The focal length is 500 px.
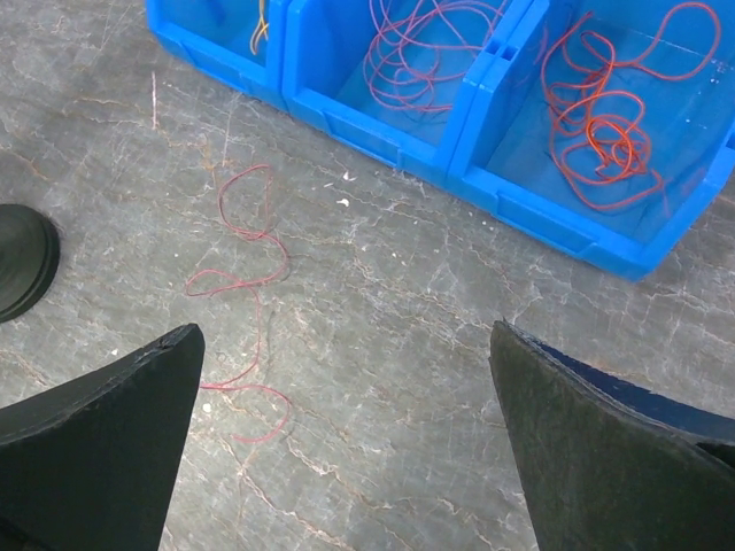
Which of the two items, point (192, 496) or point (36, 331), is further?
point (36, 331)

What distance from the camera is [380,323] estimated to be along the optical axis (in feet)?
1.30

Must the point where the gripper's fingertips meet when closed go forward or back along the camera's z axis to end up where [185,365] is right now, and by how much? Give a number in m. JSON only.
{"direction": "back", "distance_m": 0.018}

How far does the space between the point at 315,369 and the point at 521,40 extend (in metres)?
0.28

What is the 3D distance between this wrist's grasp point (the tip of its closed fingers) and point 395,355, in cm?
24.3

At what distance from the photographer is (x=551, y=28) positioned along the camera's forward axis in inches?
15.01

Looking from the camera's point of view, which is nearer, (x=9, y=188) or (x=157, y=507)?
(x=157, y=507)

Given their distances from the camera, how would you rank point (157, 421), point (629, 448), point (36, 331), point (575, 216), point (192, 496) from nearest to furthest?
point (629, 448)
point (157, 421)
point (575, 216)
point (192, 496)
point (36, 331)

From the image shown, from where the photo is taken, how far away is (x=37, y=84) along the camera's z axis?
512 millimetres

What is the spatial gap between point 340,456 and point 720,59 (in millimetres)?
439

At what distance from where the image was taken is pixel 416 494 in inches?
13.99

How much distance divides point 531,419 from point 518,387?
0.033 ft

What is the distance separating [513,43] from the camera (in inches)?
12.79

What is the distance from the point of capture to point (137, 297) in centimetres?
42.5

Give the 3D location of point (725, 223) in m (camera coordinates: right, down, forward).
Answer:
(0.274, -0.040, 0.388)

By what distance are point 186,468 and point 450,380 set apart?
21.5 cm

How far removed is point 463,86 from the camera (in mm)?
323

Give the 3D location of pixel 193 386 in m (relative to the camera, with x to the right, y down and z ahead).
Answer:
(-0.050, 0.032, 0.140)

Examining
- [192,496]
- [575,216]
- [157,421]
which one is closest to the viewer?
[157,421]

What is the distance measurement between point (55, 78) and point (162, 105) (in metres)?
0.14

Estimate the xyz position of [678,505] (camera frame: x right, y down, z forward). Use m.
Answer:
(0.041, 0.030, 0.066)

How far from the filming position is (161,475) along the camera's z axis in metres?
0.12

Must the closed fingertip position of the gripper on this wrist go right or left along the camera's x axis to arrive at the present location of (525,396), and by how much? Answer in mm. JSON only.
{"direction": "right", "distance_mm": 46}

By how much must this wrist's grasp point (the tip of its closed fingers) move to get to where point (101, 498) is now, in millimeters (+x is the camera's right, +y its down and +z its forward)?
(-42, 23, -61)

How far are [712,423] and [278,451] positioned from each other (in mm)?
339

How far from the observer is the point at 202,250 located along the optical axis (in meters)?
0.43
